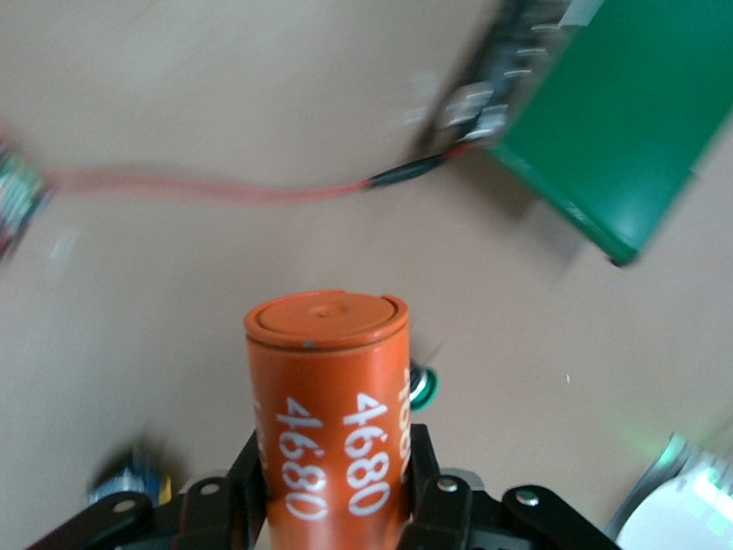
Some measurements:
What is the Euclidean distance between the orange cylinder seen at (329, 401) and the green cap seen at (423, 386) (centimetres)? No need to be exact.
24
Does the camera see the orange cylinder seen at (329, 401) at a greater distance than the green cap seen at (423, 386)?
no
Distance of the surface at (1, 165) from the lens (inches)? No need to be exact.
9
